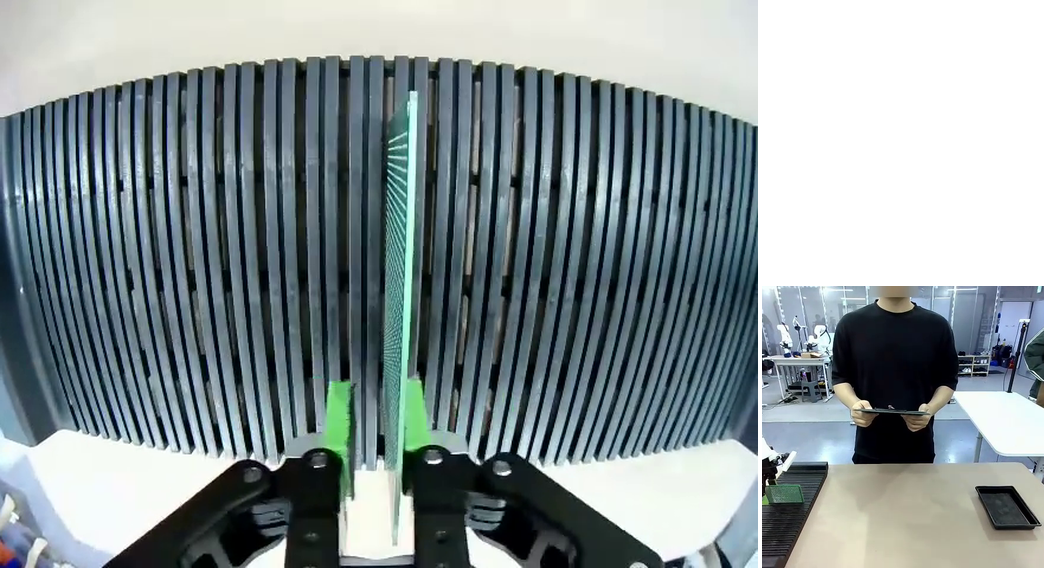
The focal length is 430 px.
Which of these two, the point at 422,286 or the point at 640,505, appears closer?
the point at 422,286

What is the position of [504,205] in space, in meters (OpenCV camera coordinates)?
(0.046, -0.032, 0.153)

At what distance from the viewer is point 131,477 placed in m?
0.22

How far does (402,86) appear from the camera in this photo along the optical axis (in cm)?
13.9

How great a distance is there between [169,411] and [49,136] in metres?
0.14

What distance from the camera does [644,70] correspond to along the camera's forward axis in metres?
0.15

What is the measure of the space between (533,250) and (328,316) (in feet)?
0.27

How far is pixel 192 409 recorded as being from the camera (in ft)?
0.60

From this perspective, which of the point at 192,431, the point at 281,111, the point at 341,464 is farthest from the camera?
the point at 192,431

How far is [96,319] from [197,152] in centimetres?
9.3

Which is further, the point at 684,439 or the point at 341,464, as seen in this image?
the point at 684,439

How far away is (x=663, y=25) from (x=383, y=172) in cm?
15.7

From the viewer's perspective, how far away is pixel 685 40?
143 mm

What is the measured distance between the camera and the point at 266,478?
0.09 metres

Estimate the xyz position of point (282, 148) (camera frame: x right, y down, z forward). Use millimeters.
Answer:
(-35, -51, 147)

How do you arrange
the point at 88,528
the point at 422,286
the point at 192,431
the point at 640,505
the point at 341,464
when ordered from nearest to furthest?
1. the point at 341,464
2. the point at 422,286
3. the point at 192,431
4. the point at 640,505
5. the point at 88,528

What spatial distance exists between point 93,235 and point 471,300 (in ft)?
0.54

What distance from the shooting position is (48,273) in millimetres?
162

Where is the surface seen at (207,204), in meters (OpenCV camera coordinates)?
(-0.065, -0.033, 0.153)

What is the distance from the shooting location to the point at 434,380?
17.7 centimetres

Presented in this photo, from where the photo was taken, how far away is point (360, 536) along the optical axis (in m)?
0.22

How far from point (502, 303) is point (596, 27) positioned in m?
0.13
